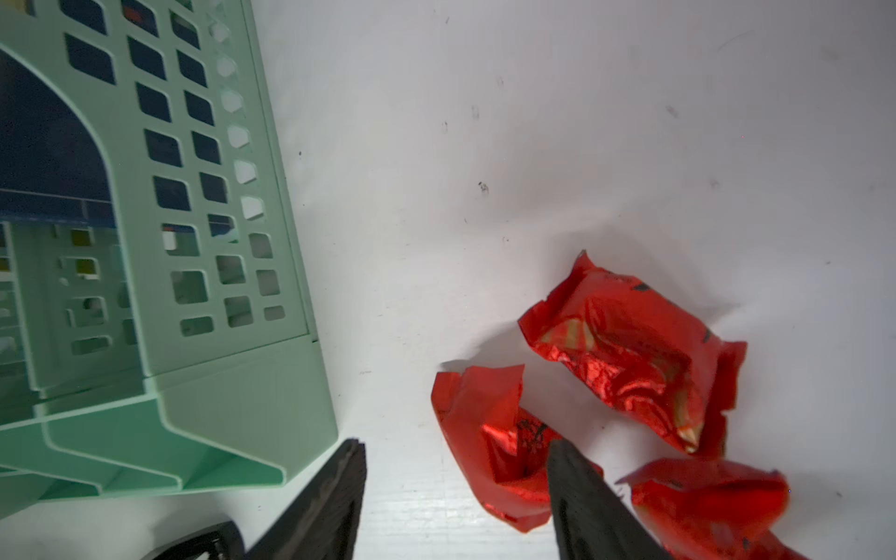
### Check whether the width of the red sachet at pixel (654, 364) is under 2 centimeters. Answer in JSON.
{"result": false}

